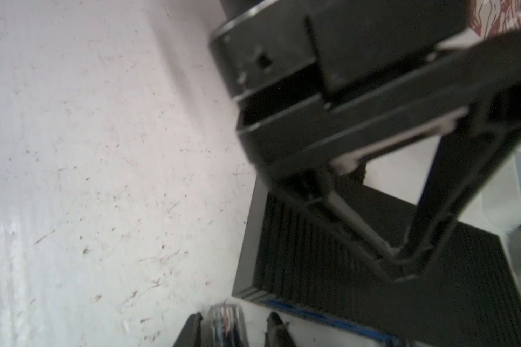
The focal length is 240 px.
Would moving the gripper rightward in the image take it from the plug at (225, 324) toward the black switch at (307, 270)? yes
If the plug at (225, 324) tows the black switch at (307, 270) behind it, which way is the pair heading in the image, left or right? left
